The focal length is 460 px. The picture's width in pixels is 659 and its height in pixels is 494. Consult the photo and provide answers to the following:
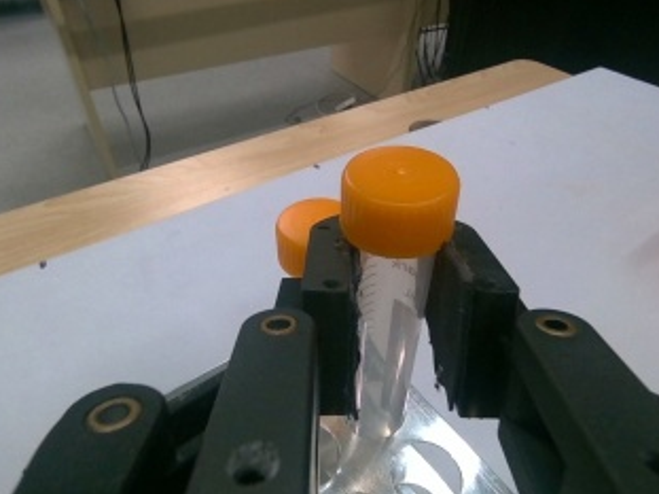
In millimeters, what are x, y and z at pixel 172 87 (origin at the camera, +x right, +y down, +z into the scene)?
(-714, -726, 2113)

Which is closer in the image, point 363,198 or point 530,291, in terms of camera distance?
point 363,198

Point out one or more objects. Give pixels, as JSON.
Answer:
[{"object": "clear tube", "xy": [390, 302]}]

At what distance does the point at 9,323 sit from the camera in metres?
0.250

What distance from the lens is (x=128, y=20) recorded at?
4.147ft

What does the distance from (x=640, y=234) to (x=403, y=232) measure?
11.63 inches

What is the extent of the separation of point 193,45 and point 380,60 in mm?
825

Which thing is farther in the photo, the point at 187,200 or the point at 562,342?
the point at 187,200

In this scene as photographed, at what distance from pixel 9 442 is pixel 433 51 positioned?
5.808 ft

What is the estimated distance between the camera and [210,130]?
1806 millimetres

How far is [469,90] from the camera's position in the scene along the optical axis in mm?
530

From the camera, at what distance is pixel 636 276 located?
0.277 metres

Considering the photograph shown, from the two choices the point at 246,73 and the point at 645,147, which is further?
the point at 246,73

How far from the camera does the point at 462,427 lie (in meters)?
0.203

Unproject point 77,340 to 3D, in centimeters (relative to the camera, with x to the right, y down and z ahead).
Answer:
(-13.1, 4.9, 24.1)

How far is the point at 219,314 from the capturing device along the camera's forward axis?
0.833ft

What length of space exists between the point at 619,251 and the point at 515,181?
0.092m

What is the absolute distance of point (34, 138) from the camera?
1.796 meters
